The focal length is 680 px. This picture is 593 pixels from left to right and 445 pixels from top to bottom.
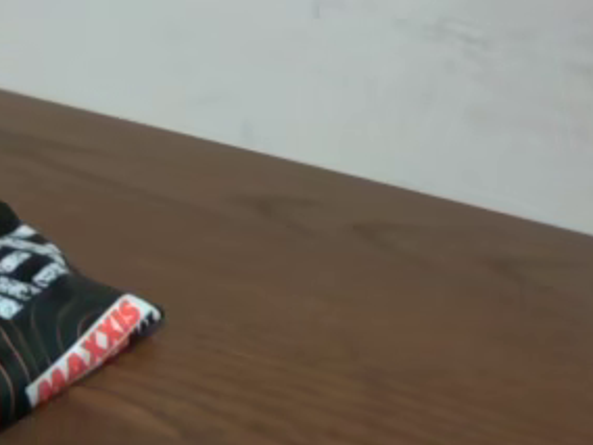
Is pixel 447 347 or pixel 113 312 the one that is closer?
pixel 113 312

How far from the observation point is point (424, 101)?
0.59 metres

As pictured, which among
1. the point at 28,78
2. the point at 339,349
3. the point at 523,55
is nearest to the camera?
the point at 339,349

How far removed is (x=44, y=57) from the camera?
0.60 m

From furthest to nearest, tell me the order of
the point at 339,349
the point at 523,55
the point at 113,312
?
1. the point at 523,55
2. the point at 339,349
3. the point at 113,312

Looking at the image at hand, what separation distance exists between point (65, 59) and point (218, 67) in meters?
0.14

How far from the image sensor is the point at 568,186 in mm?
612

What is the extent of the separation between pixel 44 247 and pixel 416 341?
22.8cm

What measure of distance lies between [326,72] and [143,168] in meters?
0.17

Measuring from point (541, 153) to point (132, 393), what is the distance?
42.6 cm

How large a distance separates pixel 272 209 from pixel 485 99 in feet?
0.69

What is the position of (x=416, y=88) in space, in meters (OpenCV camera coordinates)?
(0.102, -0.113, 0.585)

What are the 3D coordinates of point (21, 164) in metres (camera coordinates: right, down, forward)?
(-0.204, -0.043, 0.504)

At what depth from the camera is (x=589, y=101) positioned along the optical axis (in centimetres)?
57.7

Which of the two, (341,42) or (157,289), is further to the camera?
(341,42)

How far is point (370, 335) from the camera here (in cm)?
41.5

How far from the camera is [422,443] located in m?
0.34

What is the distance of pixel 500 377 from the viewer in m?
0.41

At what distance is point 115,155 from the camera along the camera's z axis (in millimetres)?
553

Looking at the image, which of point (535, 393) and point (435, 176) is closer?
point (535, 393)

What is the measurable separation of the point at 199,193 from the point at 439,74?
0.23m

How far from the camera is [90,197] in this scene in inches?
19.02

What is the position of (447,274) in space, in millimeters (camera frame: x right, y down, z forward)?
(112, 39, 503)
